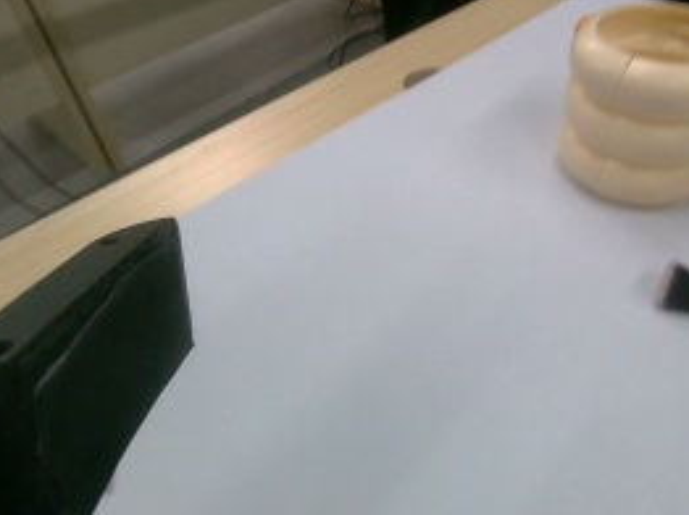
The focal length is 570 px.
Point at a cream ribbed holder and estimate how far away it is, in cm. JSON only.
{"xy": [656, 140], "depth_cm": 32.1}
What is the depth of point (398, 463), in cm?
24.9
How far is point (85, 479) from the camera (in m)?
0.065
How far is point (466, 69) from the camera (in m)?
0.504
